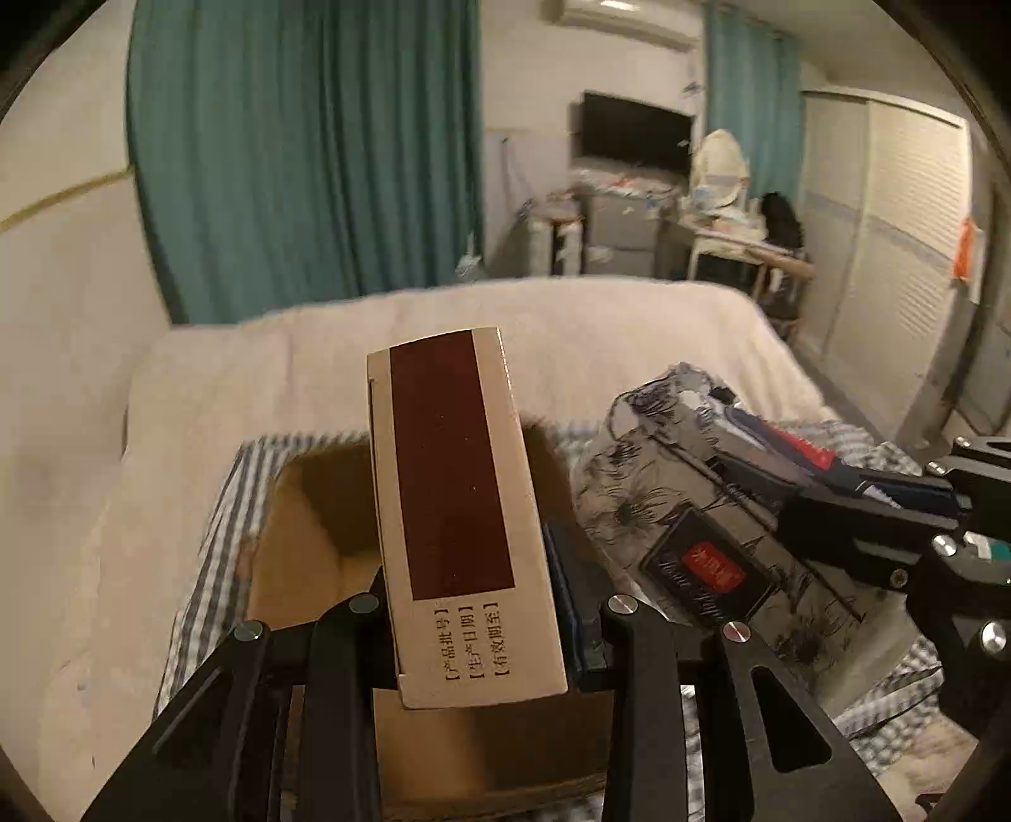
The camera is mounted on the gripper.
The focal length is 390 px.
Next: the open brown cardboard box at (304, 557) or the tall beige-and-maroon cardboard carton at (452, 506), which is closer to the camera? tall beige-and-maroon cardboard carton
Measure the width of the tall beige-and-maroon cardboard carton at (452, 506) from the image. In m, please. 0.031
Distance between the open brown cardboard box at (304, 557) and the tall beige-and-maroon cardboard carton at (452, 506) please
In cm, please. 24.0
